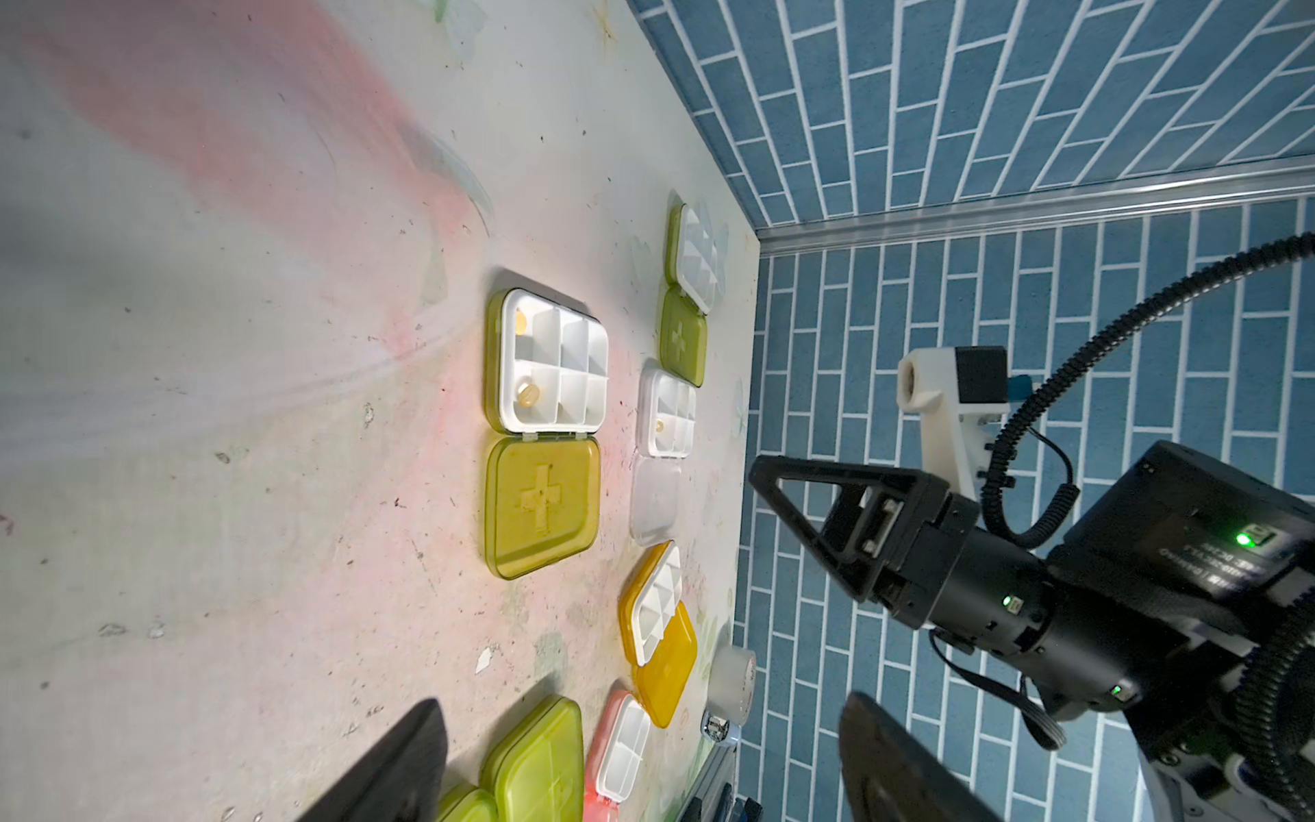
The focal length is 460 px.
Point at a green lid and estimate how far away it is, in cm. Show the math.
Location: (682, 346)
Endpoints: (680, 376), (685, 296)
Size in the image = sqrt((685 - 680)^2 + (376 - 296)^2) = 80 px
Real size ≈ 7.2 cm
Depth = focal length * real size / size in the image = 460 * 7.2 / 80 = 41.4 cm
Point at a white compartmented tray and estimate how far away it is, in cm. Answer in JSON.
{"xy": [555, 340], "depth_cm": 25.6}
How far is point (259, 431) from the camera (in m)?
0.148
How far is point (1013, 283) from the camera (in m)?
0.628
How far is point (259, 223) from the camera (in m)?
0.145
